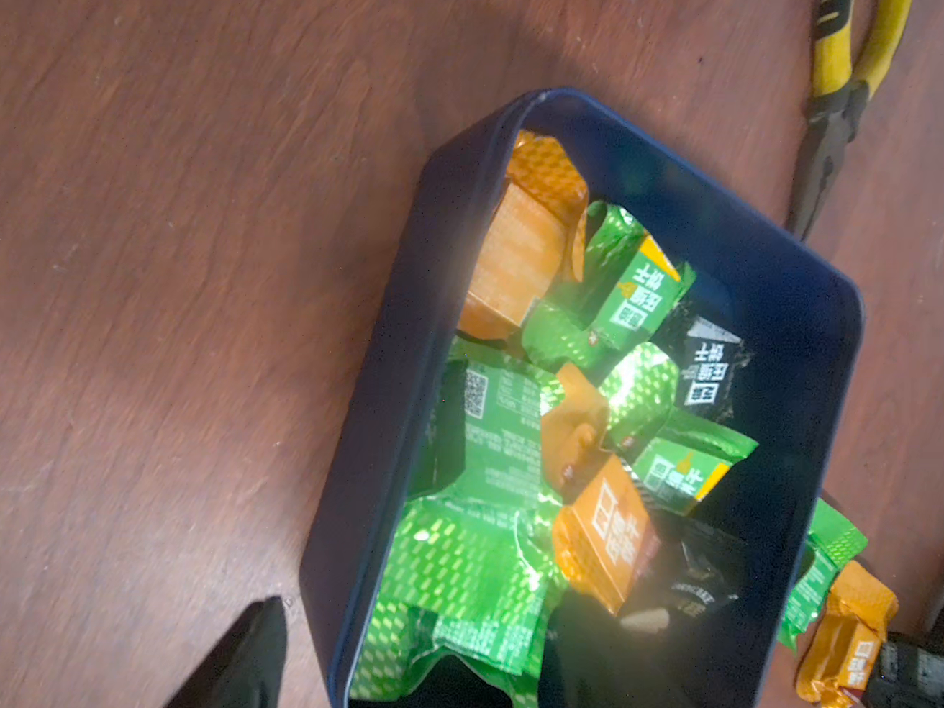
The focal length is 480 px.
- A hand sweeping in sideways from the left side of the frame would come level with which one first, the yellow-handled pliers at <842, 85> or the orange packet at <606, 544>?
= the orange packet
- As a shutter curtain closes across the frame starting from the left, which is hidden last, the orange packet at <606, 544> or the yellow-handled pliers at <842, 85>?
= the yellow-handled pliers
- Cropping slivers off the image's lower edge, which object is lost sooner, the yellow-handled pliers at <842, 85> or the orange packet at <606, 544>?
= the orange packet
